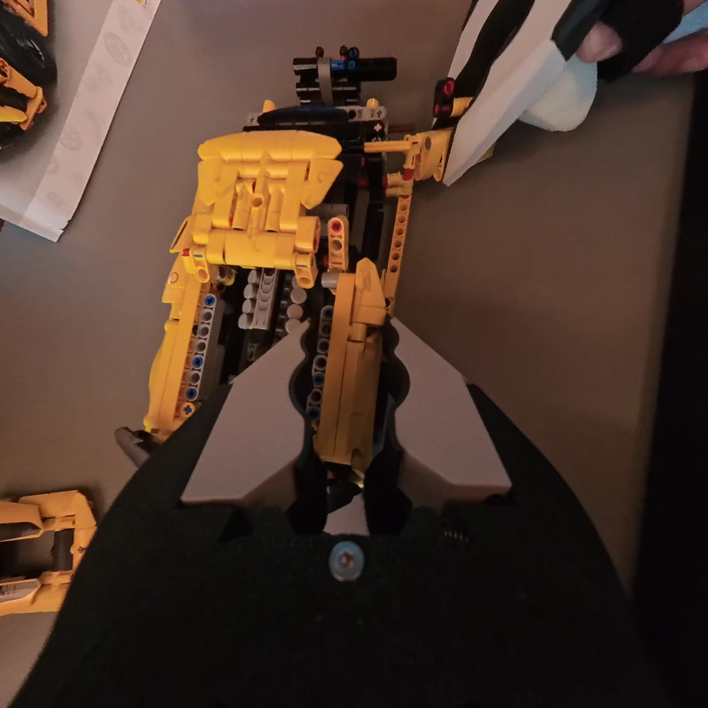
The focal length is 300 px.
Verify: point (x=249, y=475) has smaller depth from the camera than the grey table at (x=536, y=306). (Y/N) Y
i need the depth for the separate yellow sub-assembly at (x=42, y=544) 8.0 inches.
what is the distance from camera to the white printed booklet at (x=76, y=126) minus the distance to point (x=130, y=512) It's 7.1 inches farther away.
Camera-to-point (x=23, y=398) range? It's 9.0 inches away.
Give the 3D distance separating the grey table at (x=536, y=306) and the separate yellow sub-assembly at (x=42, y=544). 14.1 inches
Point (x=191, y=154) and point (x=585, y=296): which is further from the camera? I think point (x=191, y=154).
